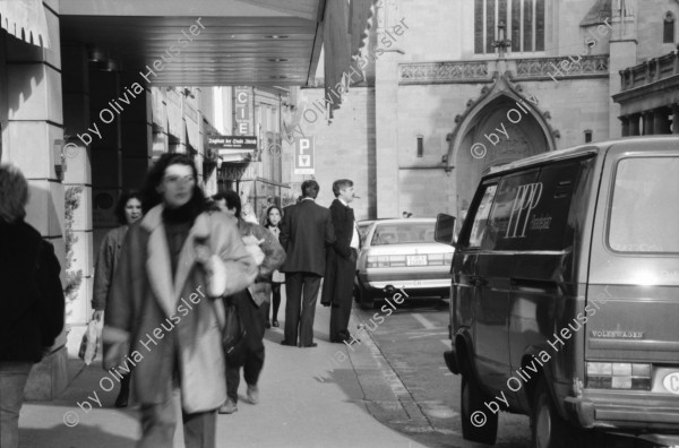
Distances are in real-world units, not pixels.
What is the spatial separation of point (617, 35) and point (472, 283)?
147 feet

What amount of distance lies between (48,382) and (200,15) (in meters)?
4.24

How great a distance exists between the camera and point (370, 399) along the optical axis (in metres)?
9.77

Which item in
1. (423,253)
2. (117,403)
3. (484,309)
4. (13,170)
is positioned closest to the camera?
(13,170)

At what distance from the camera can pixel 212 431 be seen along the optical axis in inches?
214

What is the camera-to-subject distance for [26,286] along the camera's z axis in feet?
17.7

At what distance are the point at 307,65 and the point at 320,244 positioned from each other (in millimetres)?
3681

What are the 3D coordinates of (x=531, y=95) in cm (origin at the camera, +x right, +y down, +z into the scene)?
(903, -605, 5159)

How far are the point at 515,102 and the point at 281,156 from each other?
45.3ft

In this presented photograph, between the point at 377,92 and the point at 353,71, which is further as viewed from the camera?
the point at 377,92

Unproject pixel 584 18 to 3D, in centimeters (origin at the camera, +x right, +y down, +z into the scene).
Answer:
(1153, -967, 5159)

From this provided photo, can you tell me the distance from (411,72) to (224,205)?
44.7m

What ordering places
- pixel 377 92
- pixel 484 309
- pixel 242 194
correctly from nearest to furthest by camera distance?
pixel 484 309
pixel 242 194
pixel 377 92

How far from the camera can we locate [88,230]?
13.9m

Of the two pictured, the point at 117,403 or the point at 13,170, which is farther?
the point at 117,403

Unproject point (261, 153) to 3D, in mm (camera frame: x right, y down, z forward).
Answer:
(-3574, -3261, 50531)

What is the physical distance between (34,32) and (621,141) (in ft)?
16.7

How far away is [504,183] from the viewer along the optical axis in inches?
296

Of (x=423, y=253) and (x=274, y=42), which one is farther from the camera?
(x=423, y=253)

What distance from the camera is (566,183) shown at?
239 inches

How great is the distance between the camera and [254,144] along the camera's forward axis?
30000 millimetres

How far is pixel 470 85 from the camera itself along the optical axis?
171ft

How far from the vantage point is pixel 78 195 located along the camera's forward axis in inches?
541
